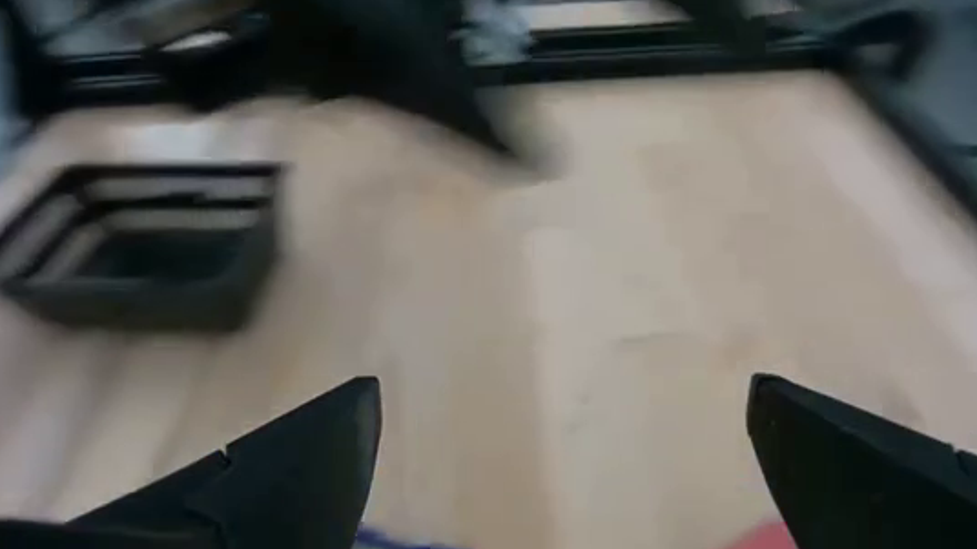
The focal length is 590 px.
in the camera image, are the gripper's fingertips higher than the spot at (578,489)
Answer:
Yes.
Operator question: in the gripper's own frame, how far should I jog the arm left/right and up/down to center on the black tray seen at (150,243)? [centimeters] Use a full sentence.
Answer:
The sideways and vertical offset from the gripper's axis to the black tray seen at (150,243) is 25.3 cm to the left and 4.8 cm down.
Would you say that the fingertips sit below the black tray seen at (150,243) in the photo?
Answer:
Yes.
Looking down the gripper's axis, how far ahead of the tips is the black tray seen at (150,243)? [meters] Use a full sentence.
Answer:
The approach depth from the fingertips to the black tray seen at (150,243) is about 0.288 m.
